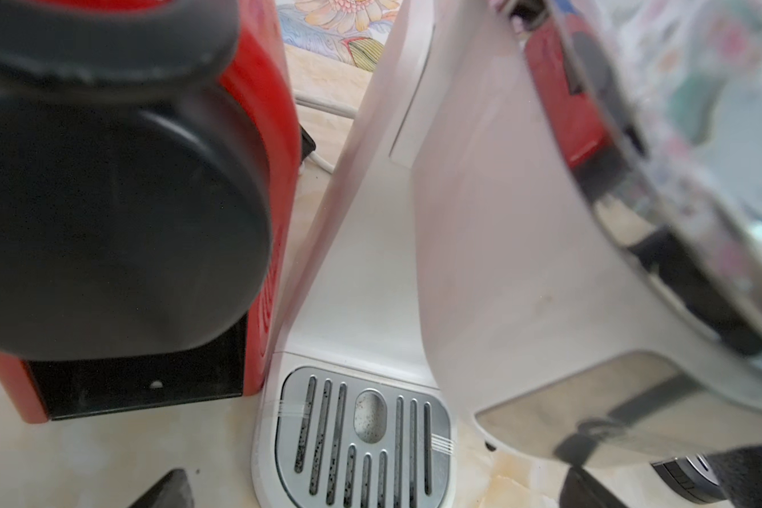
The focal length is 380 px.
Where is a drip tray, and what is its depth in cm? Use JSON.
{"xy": [363, 447], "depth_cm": 20.7}
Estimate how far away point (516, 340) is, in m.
0.073
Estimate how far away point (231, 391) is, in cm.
21.6
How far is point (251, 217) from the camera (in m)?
0.076
